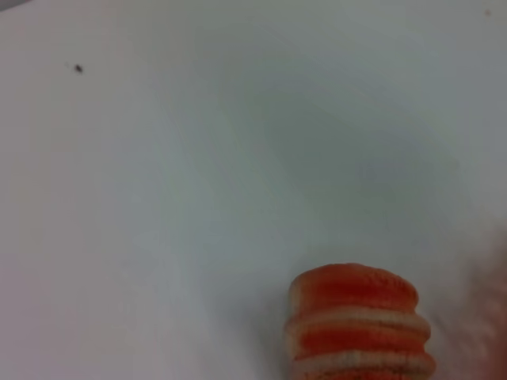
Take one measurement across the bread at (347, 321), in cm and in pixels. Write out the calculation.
Real span ≈ 6.0 cm
Edges: (287, 321), (426, 321)
Span in pixels = 426 - 287 = 139 px
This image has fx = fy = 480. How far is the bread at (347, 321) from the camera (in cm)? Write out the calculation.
Depth = focal length * real span / span in pixels = 480 * 6.0 / 139 = 20.7 cm
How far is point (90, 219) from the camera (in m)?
0.235
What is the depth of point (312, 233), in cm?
25.2
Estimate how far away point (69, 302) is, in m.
0.218
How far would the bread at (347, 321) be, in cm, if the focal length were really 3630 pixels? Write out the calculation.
Depth = focal length * real span / span in pixels = 3630 * 6.0 / 139 = 156.7 cm
